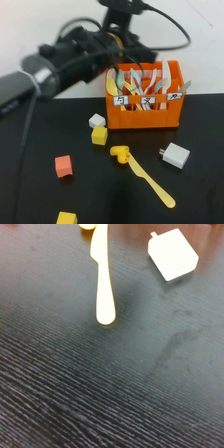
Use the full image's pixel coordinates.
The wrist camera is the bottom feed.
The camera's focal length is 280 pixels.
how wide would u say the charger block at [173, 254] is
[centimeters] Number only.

5.0

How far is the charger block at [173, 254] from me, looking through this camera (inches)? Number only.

14.4

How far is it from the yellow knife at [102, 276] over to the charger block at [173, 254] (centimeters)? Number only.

9.7

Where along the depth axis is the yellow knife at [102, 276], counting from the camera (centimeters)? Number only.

37.9

